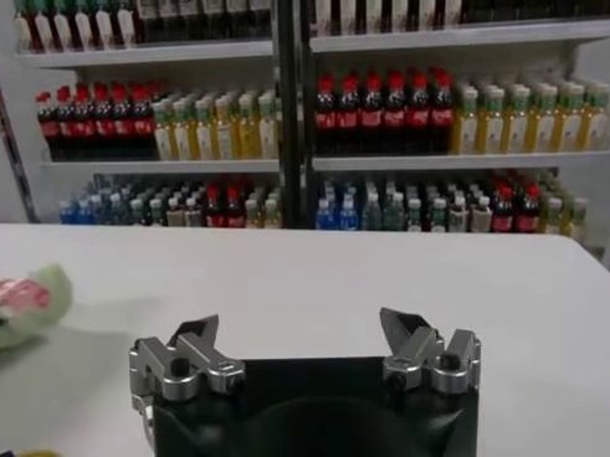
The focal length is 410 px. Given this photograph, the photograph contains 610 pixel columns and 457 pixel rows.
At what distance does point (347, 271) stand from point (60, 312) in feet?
1.096

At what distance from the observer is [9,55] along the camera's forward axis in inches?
55.22

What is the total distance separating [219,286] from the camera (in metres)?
0.517

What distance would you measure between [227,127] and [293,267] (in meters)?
0.914

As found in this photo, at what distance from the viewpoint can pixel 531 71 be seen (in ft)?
4.917

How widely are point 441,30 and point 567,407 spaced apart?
1.129 m

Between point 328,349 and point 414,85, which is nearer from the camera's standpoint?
point 328,349

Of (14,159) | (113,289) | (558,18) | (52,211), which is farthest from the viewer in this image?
(52,211)

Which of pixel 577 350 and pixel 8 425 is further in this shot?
pixel 577 350

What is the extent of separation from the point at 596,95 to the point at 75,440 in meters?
1.453

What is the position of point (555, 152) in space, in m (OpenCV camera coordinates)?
(0.753, -0.229, 1.256)

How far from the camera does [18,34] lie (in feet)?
4.421

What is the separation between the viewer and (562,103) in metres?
1.221

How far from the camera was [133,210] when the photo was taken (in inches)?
58.43

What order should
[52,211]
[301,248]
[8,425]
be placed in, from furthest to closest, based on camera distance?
1. [52,211]
2. [301,248]
3. [8,425]

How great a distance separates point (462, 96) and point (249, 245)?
93.4cm

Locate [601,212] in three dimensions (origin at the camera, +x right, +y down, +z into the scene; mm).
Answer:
(933, -48, 1316)

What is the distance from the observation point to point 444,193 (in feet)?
4.775

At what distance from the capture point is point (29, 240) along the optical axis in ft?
2.162

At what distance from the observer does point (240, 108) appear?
1363mm

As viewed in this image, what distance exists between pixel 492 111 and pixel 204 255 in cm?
102.8

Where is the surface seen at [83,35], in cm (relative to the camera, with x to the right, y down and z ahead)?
(-72.1, -62.9, 131.7)

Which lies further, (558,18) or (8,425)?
(558,18)
